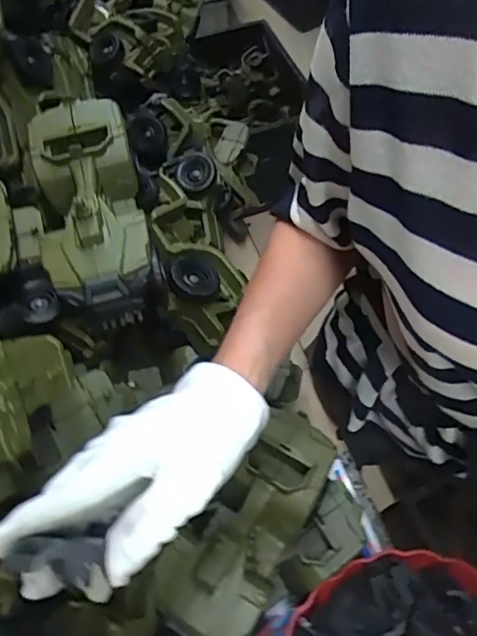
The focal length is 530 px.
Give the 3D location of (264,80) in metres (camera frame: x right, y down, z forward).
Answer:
(0.071, -0.654, 1.404)

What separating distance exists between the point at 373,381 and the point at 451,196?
253 millimetres

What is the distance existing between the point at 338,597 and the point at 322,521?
0.201ft

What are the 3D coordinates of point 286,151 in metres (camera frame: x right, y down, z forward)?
(0.126, -0.435, 1.344)

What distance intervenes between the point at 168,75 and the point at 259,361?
0.497 metres

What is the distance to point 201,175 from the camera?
0.543m

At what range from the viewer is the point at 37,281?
0.429m

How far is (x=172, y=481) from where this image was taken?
0.294 metres

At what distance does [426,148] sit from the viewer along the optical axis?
218 mm

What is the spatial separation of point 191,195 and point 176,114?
125mm

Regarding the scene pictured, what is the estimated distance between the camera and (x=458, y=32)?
186 millimetres

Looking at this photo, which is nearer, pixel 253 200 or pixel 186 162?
pixel 186 162

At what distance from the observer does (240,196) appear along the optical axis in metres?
0.612

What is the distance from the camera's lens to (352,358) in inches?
18.53

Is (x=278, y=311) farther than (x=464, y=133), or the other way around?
(x=278, y=311)

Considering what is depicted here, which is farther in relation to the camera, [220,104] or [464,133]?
[220,104]

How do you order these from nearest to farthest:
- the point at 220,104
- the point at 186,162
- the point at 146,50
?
the point at 186,162 < the point at 146,50 < the point at 220,104

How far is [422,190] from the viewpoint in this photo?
230 mm

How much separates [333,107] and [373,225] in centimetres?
6.6

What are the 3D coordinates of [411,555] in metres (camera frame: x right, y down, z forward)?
(0.150, 0.204, 0.479)

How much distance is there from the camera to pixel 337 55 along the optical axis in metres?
0.240

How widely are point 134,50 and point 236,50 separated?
3.090 ft

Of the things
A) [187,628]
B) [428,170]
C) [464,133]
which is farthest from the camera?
[187,628]
